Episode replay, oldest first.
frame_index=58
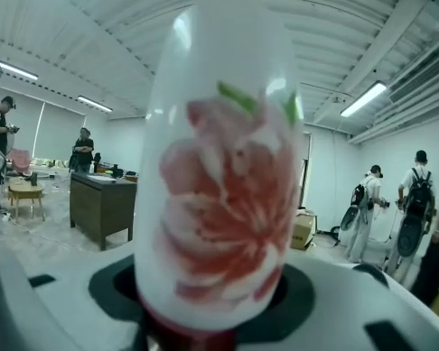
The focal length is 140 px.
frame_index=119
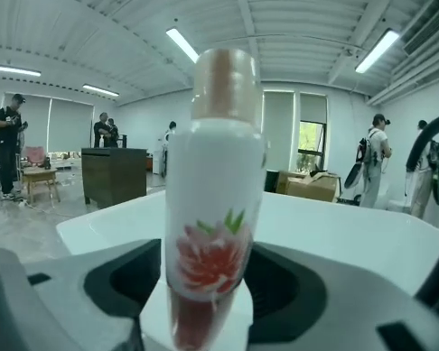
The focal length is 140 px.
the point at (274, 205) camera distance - 2.1 ft
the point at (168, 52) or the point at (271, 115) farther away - The point at (271, 115)
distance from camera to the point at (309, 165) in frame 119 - 10.6 ft
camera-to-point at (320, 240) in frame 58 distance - 8.1 ft
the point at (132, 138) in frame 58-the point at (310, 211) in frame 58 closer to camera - The point at (310, 211) in frame 58
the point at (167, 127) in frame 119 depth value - 12.9 ft
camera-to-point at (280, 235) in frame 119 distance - 1.5 ft
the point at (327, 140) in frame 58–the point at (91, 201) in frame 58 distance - 16.0 ft
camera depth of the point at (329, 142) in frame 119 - 9.3 ft
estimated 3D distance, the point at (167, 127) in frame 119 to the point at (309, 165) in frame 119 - 13.7 ft
